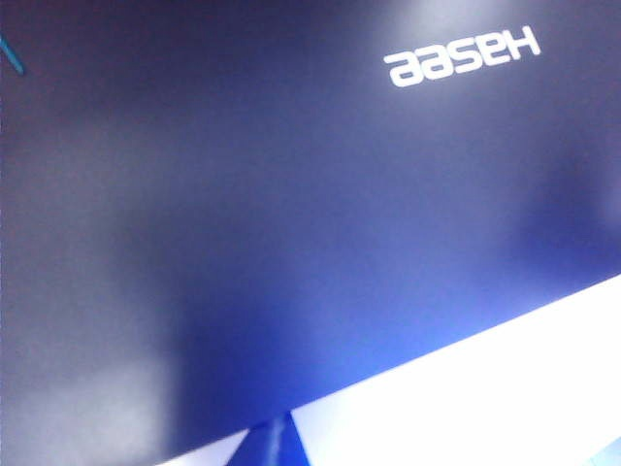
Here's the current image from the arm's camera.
1. please estimate depth for point [132, 310]
about 11.2 cm
2. please estimate depth for the lid at [292, 244]
about 11.6 cm
3. please estimate depth for point [275, 185]
about 12.0 cm
4. please estimate depth for point [343, 285]
about 11.7 cm
5. please estimate depth for point [451, 445]
about 11.8 cm
6. please estimate depth for point [10, 259]
about 11.3 cm
